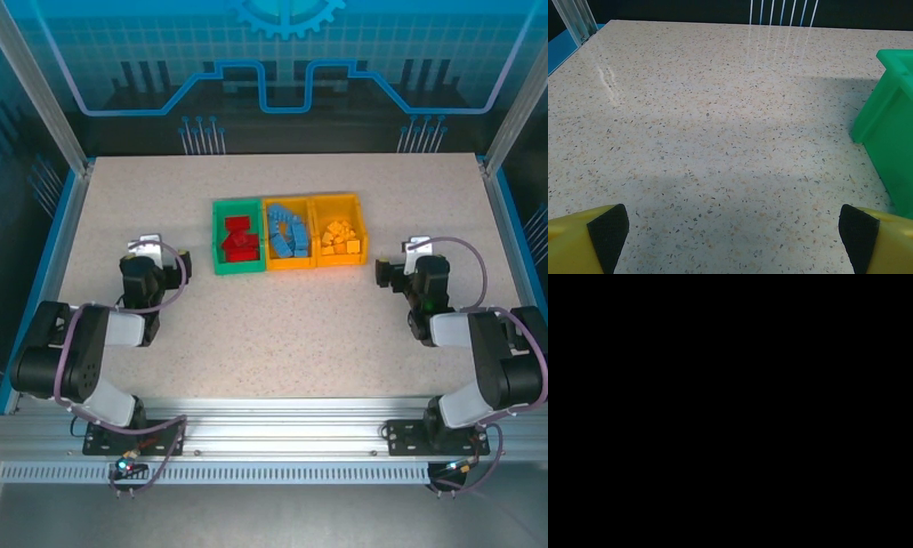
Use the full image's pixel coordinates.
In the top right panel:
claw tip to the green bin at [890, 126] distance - 158 millimetres.
